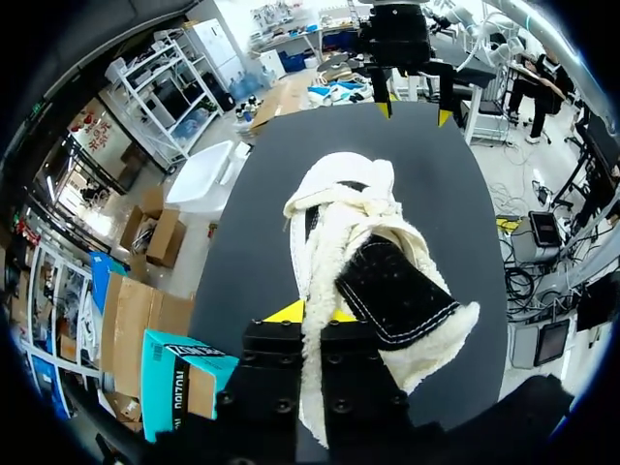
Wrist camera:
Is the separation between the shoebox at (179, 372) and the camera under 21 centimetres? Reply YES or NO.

NO

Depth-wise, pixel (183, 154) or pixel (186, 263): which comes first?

pixel (186, 263)

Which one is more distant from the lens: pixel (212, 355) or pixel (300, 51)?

pixel (300, 51)

